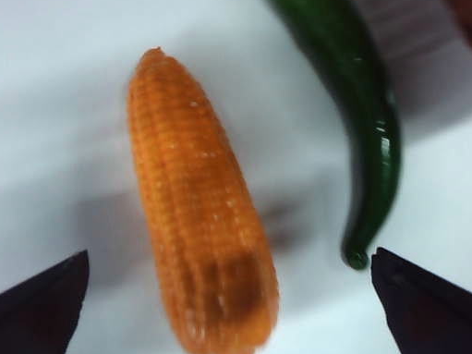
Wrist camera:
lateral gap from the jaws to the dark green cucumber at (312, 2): right 37 millimetres
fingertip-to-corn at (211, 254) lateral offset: left 8 millimetres
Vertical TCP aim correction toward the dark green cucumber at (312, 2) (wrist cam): up
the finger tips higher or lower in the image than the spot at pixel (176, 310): higher
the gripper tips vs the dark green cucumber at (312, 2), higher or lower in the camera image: lower
